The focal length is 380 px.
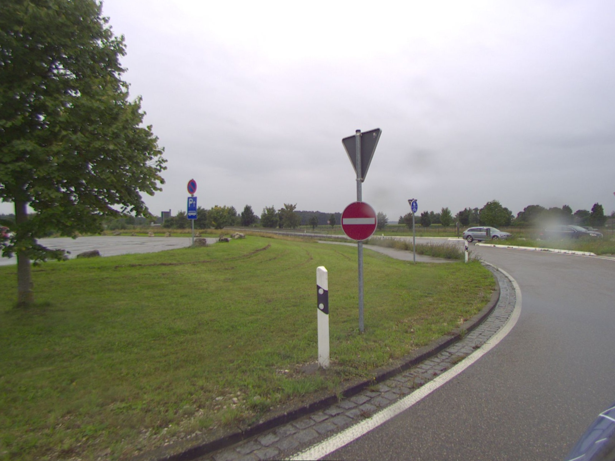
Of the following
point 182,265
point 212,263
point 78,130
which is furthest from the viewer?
point 212,263

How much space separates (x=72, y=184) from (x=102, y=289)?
260 centimetres

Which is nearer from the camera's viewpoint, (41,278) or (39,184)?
(39,184)

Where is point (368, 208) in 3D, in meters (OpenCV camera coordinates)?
(0.94, -0.33, 5.82)

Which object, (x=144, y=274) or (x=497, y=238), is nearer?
(x=144, y=274)

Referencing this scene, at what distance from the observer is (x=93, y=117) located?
5.07 meters

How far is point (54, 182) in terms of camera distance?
5.68m

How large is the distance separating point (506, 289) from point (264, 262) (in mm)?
7750

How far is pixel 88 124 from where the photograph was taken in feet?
19.8

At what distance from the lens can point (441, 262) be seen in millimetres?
18198

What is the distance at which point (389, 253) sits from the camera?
77.6 ft

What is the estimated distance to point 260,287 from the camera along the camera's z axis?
9245 mm

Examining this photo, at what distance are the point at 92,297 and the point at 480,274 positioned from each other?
38.2 feet

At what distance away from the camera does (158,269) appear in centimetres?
1040

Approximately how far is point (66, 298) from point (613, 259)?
65.8 feet

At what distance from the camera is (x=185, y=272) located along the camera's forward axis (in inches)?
410

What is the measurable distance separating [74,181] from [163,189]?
1.37 m

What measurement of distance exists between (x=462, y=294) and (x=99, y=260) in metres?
9.55

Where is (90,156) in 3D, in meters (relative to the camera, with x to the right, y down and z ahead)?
(-2.99, -0.98, 5.23)

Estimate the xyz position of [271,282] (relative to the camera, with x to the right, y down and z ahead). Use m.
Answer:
(-0.95, 1.33, 10.10)

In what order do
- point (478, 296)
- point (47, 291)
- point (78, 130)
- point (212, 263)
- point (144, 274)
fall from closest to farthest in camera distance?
point (78, 130), point (47, 291), point (478, 296), point (144, 274), point (212, 263)

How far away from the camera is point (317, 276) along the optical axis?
11.6 m

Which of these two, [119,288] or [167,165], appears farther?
[119,288]
